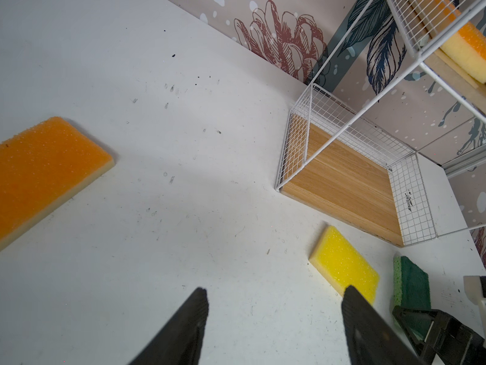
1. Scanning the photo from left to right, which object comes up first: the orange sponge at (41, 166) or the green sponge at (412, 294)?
the orange sponge
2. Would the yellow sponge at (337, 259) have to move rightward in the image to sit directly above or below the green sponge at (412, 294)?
yes
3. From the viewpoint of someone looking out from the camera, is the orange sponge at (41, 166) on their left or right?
left
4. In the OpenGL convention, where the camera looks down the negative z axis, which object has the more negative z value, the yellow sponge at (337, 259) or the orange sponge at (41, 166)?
the yellow sponge
